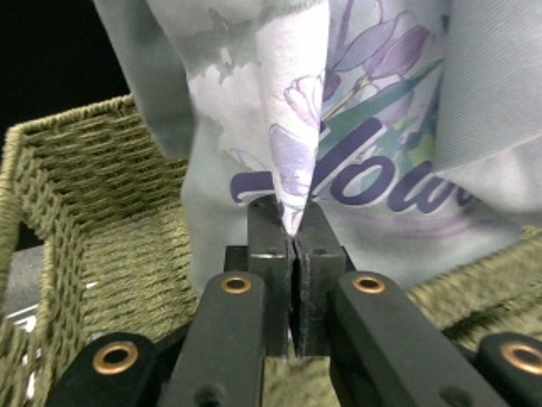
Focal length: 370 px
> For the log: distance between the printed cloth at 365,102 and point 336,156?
2.0 centimeters.
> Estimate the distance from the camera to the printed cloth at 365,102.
12.0 centimeters.
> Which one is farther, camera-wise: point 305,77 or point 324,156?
Point 324,156.
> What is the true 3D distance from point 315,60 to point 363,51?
4.7 centimeters.
